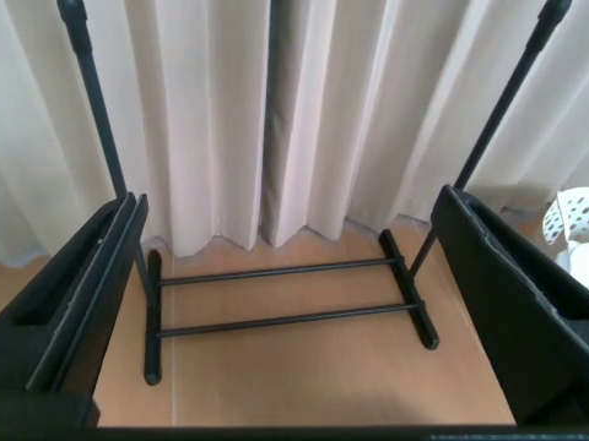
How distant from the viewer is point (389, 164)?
3.883 feet

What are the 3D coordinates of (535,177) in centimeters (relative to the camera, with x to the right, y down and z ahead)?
(78.2, -14.2, 137.3)

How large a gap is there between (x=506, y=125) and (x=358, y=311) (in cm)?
68.2

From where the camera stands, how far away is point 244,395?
1.001m

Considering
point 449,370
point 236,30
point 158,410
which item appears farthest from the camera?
point 449,370

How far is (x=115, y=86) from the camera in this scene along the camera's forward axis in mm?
838

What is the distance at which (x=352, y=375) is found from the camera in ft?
3.500

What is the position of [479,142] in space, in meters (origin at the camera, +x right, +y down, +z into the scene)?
(0.380, -0.162, 0.865)

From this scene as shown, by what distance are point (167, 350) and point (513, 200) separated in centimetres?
124.4

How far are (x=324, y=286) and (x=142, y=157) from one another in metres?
0.649

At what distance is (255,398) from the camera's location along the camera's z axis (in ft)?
3.271

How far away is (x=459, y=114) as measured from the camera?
1130mm

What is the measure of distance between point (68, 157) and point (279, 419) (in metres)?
0.829

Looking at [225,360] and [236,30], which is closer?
[236,30]

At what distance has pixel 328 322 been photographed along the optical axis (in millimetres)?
1162

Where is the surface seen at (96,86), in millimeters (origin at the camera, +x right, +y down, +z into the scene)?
(-312, -212, 605)

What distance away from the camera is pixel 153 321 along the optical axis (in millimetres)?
1080

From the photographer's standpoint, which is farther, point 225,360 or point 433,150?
point 433,150

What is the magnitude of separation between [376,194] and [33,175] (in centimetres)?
96.0

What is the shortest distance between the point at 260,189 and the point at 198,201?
187mm

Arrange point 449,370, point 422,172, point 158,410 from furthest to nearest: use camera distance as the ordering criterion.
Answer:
point 422,172 > point 449,370 > point 158,410

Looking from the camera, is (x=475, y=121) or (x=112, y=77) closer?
(x=112, y=77)

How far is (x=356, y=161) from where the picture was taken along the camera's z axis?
1.106 m
